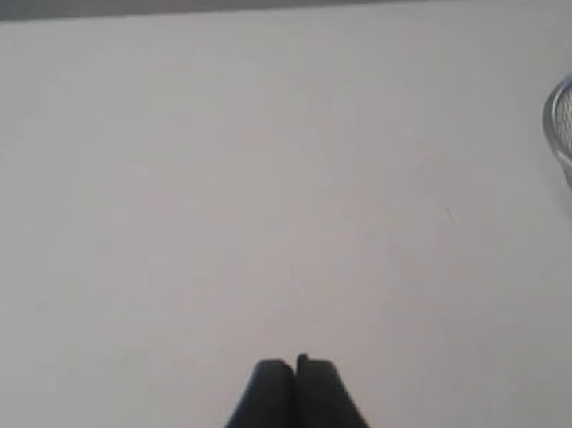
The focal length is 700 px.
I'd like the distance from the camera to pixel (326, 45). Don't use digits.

sixty-four centimetres

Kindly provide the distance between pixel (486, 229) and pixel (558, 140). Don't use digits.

seven centimetres

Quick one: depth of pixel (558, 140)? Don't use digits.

thirty-five centimetres

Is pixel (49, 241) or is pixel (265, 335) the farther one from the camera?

pixel (49, 241)

